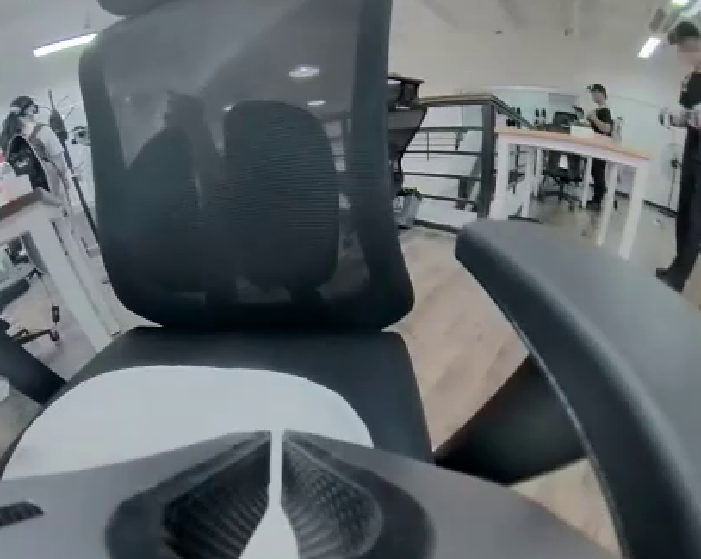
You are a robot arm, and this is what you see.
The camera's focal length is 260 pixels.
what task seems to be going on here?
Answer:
the gripper seems to be reaching toward a white item on the seat of an office chair.
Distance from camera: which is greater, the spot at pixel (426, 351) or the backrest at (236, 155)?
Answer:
the spot at pixel (426, 351)
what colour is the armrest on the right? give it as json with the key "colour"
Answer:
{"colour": "black"}
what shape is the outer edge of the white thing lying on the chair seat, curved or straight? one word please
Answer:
curved
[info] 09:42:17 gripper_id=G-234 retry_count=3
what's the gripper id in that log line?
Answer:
it's G-234
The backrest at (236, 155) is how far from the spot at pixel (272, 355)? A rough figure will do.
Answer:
10in
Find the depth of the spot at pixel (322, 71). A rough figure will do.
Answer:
10in
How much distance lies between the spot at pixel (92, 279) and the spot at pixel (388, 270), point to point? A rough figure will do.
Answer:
55in
